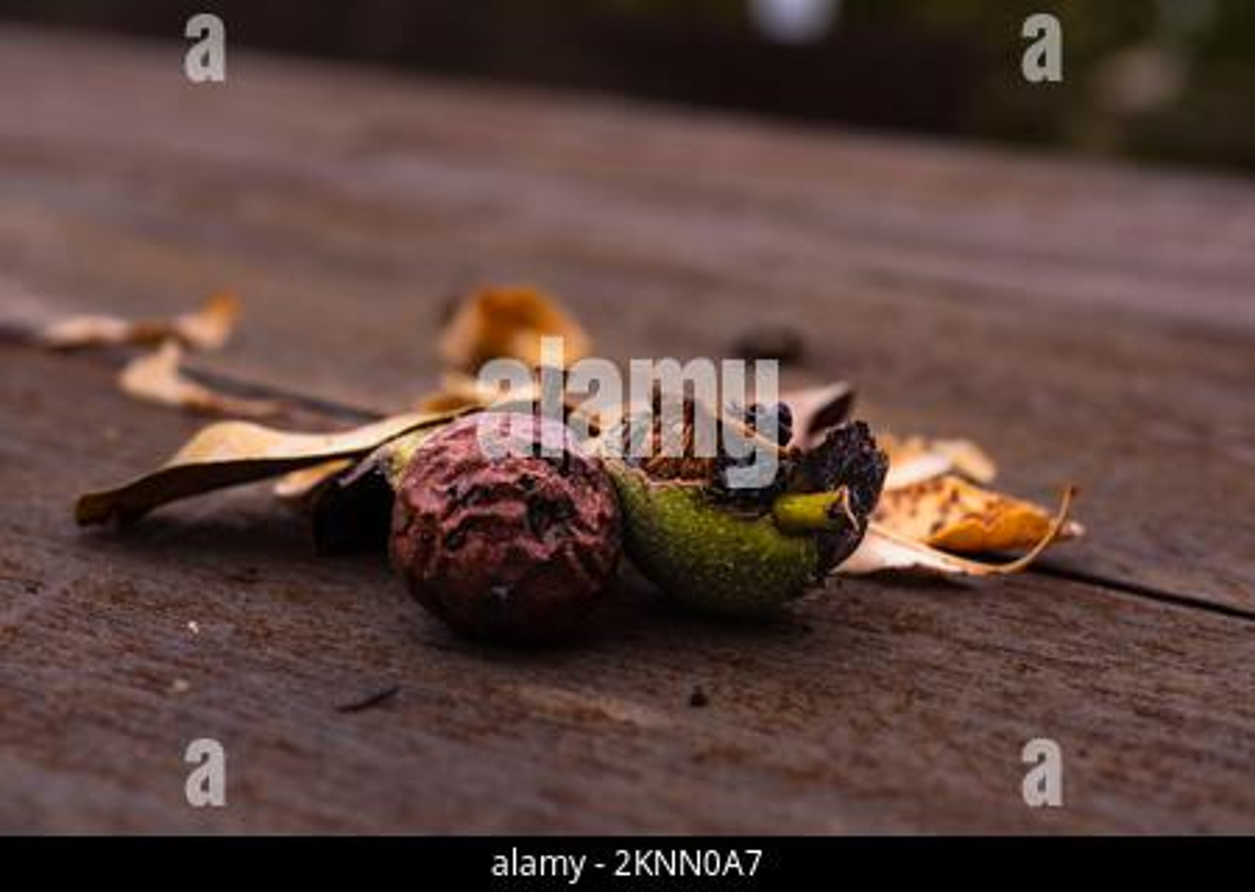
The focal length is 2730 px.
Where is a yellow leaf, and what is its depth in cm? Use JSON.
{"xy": [938, 561], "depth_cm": 49.5}
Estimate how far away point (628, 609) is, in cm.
47.6
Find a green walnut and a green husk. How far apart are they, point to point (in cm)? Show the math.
Green walnut: at (751, 522), depth ≈ 45.3 cm
Green husk: at (712, 547), depth ≈ 45.4 cm
Gap across the image ≈ 0.8 cm
Depth gap = 45.4 − 45.3 = 0.1 cm
Straight-line distance = √(gap across the image² + depth gap²) = √(0.8² + 0.1²) = 0.8 cm
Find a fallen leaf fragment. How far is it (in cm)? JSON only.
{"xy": [238, 461], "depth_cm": 49.5}
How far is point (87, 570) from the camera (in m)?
0.487
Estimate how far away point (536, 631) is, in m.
0.451
